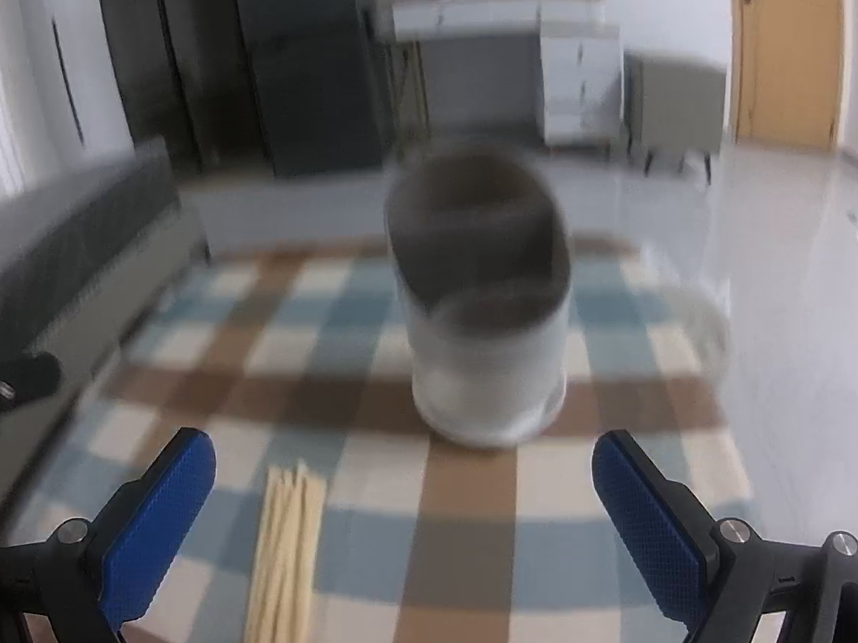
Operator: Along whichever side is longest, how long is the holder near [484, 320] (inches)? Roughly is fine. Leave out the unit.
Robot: 8
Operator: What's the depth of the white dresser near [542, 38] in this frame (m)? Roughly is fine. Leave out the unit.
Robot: 1.51
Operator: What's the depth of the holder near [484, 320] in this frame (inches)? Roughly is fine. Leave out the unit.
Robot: 11
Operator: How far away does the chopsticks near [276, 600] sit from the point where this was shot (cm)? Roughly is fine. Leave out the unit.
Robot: 22
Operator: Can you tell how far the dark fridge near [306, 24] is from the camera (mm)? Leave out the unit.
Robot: 1507
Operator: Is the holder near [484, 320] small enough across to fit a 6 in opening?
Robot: yes
